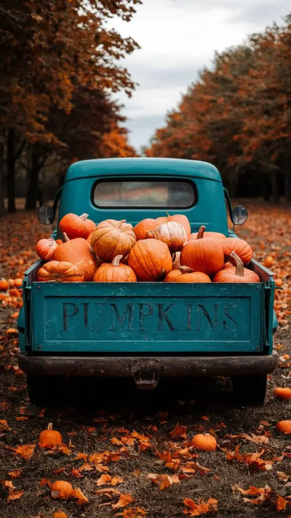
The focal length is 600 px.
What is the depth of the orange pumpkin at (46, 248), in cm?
477.3
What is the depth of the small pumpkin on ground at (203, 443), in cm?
403.1
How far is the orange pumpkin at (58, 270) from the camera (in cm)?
439.8
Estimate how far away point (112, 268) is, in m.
4.36
